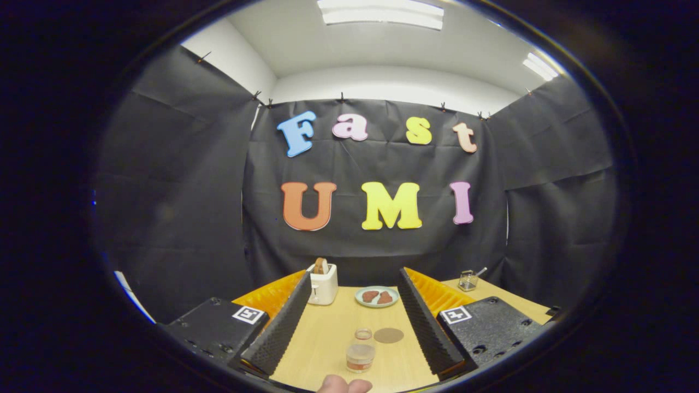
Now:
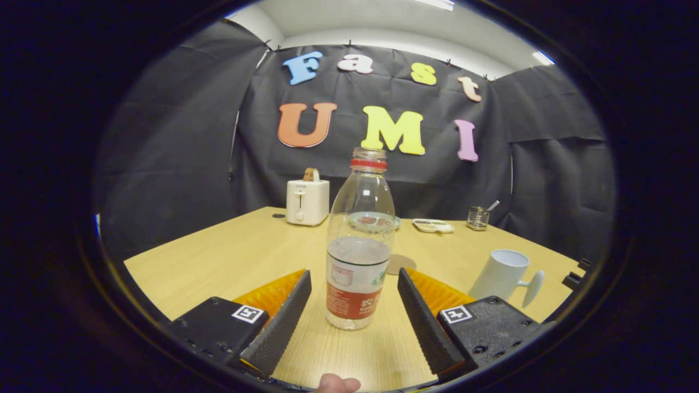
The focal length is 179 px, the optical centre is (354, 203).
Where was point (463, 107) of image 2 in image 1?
[459, 164]
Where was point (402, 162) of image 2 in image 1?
[401, 237]
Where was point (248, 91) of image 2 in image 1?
[247, 164]
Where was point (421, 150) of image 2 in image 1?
[418, 223]
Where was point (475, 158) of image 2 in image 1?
[470, 219]
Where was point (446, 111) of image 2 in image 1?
[442, 173]
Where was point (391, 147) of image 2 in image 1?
[390, 225]
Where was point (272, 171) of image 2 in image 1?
[284, 252]
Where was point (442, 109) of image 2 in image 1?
[437, 173]
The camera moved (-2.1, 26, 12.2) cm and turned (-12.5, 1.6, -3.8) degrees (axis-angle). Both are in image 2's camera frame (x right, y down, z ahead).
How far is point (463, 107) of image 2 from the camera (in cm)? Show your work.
In image 1: (459, 164)
Lens distortion: too large to triangulate
Depth by eye ≈ 86.8 cm
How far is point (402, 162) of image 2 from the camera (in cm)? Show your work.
In image 1: (401, 237)
Lens distortion: too large to triangulate
Depth by eye ≈ 85.7 cm
